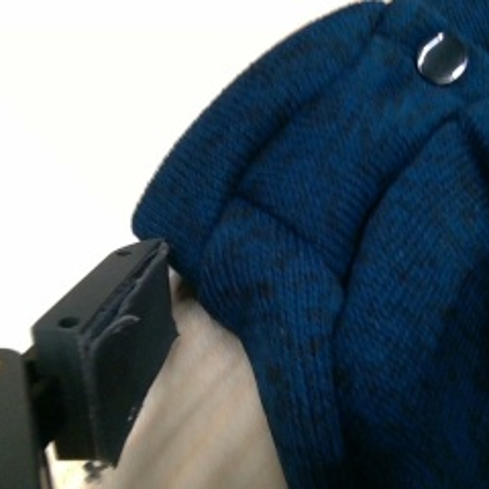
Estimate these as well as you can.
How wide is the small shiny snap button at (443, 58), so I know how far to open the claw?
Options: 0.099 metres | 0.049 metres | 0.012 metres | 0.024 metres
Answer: 0.012 metres
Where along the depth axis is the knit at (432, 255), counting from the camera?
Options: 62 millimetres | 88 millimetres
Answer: 88 millimetres
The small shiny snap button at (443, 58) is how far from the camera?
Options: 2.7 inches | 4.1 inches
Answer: 4.1 inches
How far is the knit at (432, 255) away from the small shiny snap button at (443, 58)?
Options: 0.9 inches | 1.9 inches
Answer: 1.9 inches
